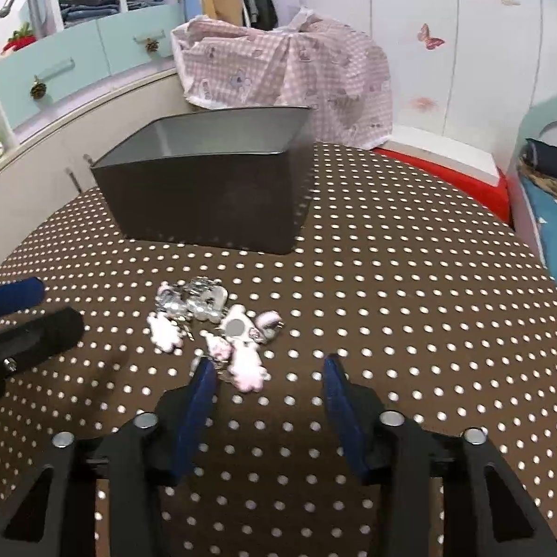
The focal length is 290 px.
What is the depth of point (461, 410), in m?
0.11
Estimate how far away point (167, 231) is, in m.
0.20
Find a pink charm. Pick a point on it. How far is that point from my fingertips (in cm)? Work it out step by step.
Where the fingertips would meet: at (268, 376), depth ≈ 12.9 cm
Pink charm: at (246, 369), depth ≈ 12.8 cm
Ahead = object depth − fingertip depth = 12.8 − 12.9 = -0.1 cm
Right of the fingertips ≈ -1.0 cm
Down from the fingertips ≈ -0.3 cm
Distance = √(ahead² + right² + down²) = √((-0.1)² + (-1.0)² + (-0.3)²) = 1.0 cm
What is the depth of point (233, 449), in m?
0.11
